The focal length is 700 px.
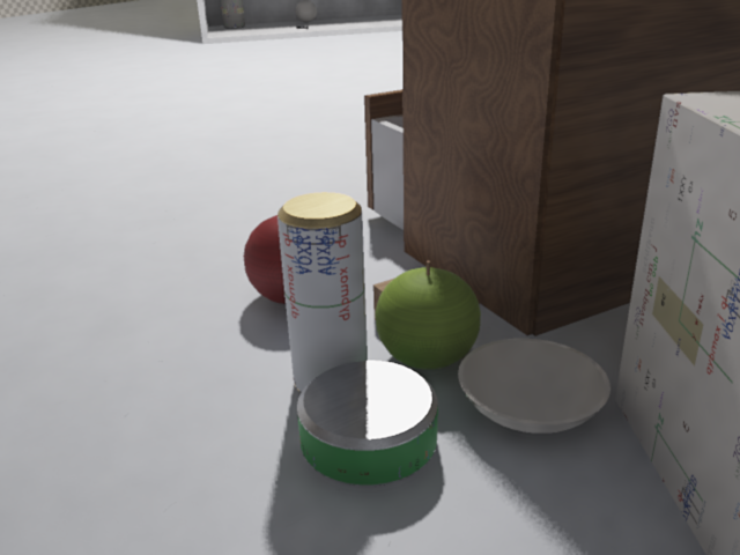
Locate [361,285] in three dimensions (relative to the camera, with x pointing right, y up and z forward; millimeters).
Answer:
(-6, -5, 448)

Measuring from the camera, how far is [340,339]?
45.0 cm

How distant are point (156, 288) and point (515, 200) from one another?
330 millimetres

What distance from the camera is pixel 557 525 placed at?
0.37 meters

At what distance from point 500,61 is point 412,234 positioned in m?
0.21

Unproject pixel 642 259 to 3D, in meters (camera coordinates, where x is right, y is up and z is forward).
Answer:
(0.160, 0.010, 0.412)

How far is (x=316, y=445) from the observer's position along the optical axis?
0.40m

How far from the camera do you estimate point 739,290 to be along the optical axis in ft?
1.02

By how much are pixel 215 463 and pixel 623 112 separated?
1.190 ft

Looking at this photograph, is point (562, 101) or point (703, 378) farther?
point (562, 101)

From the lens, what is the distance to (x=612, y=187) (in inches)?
20.38

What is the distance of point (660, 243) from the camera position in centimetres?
38.7

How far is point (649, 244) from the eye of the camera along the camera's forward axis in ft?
1.32

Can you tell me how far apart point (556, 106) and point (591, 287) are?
0.519 ft

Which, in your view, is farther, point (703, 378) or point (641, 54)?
point (641, 54)

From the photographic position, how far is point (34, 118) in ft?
4.06

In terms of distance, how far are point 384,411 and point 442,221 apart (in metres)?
0.25

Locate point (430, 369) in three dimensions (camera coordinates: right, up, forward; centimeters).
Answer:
(4.3, -6.5, 49.3)

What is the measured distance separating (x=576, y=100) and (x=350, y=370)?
234 millimetres

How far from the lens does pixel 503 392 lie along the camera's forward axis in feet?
1.55
